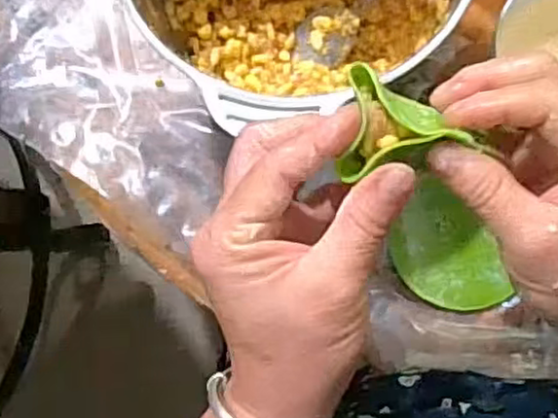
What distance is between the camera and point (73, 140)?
441mm

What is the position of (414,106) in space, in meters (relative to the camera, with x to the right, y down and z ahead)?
(0.054, -0.042, 0.271)

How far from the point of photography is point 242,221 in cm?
25.5

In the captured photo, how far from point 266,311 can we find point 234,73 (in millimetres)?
213

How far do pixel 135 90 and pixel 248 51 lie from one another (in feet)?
0.286

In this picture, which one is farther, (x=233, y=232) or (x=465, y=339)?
(x=465, y=339)

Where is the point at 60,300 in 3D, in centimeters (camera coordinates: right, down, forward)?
(-32.4, 13.3, 104.2)

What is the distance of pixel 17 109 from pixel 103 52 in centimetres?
6.9

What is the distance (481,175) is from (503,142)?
0.045 metres

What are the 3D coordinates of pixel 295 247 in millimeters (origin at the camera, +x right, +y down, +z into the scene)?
(6, 14, 260)

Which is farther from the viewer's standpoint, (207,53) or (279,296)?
(207,53)

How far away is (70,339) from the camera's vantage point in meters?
1.058

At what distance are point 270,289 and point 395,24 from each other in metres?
0.244

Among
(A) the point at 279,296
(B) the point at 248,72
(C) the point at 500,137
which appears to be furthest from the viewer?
(B) the point at 248,72

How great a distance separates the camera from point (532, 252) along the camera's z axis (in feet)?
0.818

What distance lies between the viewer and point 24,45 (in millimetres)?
466

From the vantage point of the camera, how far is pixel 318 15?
0.430 meters

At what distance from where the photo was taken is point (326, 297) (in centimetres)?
25.0

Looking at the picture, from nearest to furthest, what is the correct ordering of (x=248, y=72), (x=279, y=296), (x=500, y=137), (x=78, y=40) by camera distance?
(x=279, y=296) < (x=500, y=137) < (x=248, y=72) < (x=78, y=40)

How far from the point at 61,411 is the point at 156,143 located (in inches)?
29.27

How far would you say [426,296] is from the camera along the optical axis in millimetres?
436

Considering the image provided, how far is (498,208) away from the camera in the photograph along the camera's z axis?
255 millimetres

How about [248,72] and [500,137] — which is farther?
[248,72]
